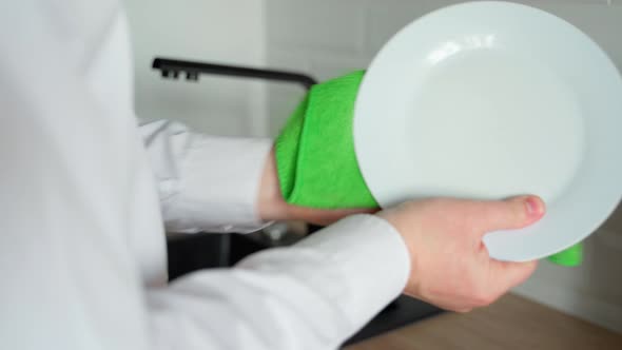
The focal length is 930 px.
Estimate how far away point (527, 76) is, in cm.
95.6
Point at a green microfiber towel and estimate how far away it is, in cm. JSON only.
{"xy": [334, 155], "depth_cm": 99.9}
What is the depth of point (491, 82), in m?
0.97
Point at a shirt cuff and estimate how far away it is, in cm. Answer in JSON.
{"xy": [363, 264], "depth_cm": 81.3}
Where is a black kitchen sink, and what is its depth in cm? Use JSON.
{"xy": [250, 244], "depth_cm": 158.9}
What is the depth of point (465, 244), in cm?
88.9
